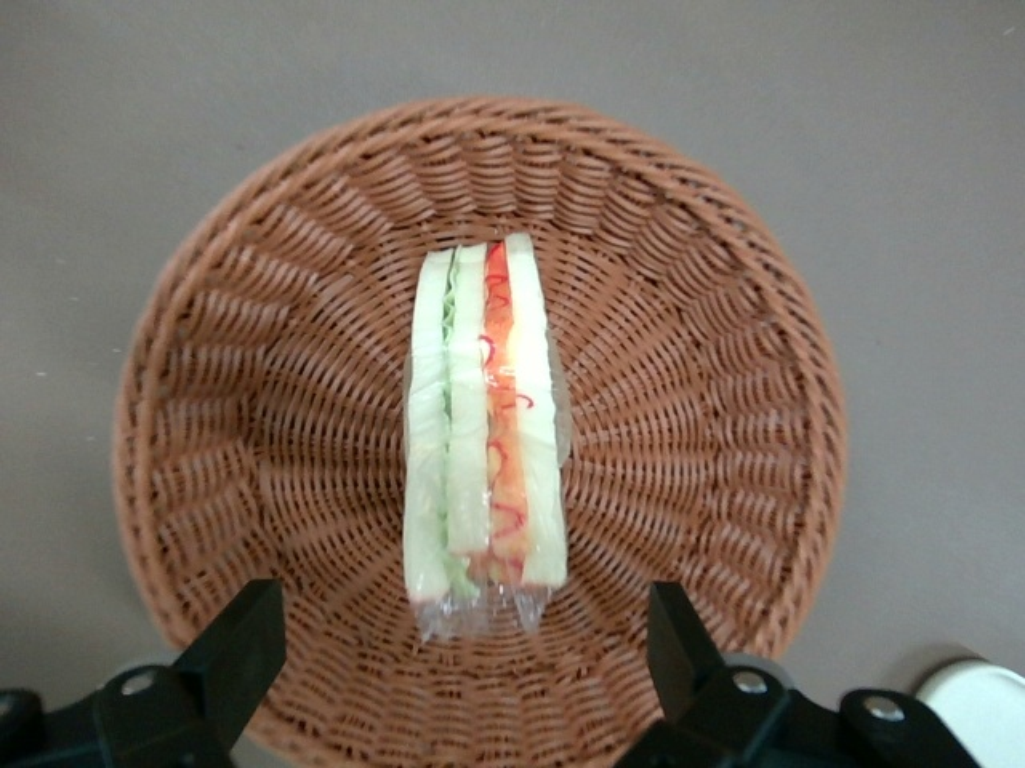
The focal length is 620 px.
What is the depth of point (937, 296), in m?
0.311
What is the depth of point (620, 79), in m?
0.290
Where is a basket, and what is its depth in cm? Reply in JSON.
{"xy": [239, 367], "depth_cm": 27.0}
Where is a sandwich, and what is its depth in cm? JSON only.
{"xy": [484, 432], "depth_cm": 18.9}
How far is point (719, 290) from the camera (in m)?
0.263
